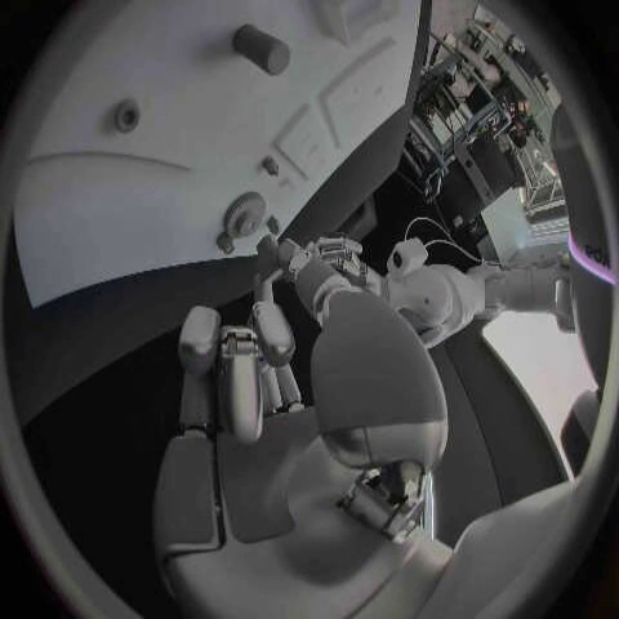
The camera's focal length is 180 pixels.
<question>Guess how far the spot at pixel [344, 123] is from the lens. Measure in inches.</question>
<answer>7.0in</answer>
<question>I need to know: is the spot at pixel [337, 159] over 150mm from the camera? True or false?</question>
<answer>True</answer>
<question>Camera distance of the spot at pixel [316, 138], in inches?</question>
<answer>6.9in</answer>
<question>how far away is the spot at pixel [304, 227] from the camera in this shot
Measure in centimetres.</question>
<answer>44.2cm</answer>
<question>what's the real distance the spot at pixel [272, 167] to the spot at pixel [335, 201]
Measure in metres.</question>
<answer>0.334m</answer>
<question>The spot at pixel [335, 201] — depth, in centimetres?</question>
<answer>45.0cm</answer>
